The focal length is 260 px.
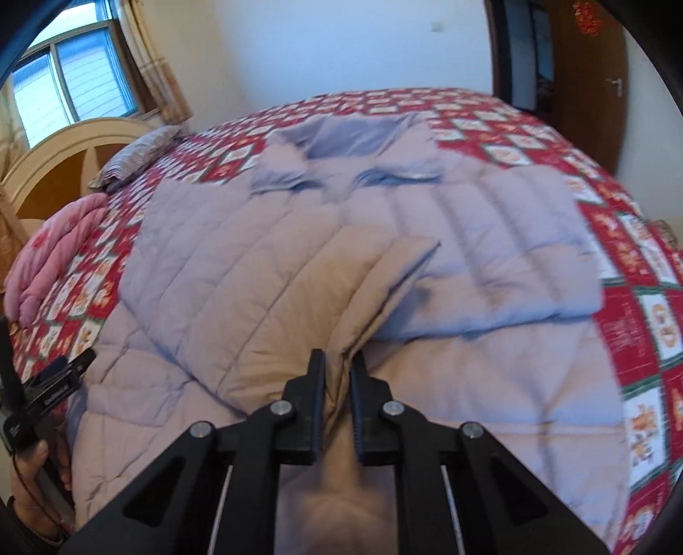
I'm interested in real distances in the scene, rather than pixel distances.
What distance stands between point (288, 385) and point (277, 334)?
0.05 meters

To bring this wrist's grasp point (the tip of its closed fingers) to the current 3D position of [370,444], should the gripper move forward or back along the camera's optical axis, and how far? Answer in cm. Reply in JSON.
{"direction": "back", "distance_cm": 6.4}

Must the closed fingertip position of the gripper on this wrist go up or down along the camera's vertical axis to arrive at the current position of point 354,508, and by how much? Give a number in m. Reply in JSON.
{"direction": "down", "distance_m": 0.068}

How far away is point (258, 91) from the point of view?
1577 mm

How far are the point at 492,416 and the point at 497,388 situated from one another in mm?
16

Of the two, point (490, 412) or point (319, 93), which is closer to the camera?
point (490, 412)

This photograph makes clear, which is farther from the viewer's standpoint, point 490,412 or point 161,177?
point 161,177

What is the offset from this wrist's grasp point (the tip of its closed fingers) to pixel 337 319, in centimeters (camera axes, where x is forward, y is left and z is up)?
(0.5, -0.1, 2.2)

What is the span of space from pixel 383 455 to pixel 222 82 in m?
2.41

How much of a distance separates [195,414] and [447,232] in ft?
0.72

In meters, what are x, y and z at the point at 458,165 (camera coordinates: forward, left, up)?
(0.277, -0.158, 0.159)

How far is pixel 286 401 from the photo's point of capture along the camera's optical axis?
7.9cm

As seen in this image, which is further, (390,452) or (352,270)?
(352,270)

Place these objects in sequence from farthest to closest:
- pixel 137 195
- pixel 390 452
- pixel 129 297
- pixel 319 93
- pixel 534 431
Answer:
pixel 319 93 > pixel 137 195 > pixel 129 297 > pixel 534 431 > pixel 390 452

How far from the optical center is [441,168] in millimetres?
259

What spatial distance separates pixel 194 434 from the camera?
61 millimetres

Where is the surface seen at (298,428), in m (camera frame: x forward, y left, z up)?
(0.072, 0.011, -0.042)

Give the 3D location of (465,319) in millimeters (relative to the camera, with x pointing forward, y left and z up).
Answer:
(140, -78, -17)

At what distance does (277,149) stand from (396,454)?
1.231 ft

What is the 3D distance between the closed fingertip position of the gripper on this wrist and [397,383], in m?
0.04

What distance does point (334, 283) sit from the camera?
0.14 meters

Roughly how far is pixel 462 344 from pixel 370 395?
8.0cm

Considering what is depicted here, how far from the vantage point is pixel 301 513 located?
0.09 metres

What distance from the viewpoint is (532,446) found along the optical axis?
89 mm

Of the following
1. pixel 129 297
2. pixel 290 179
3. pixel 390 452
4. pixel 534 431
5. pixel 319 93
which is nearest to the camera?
pixel 390 452

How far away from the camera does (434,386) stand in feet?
0.41

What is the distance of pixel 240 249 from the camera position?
0.605ft
